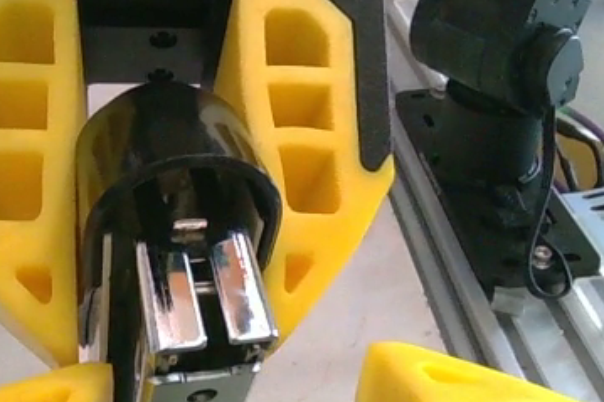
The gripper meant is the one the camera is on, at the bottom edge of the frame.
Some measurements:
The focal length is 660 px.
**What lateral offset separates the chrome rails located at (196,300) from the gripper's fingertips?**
left: 0.5 cm

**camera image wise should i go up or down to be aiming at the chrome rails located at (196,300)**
up

